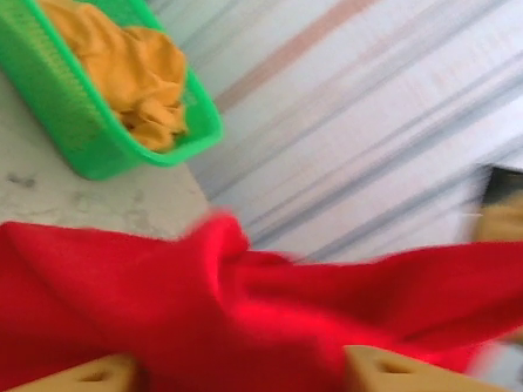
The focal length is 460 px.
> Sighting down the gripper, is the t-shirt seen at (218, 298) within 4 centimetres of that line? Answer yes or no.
yes
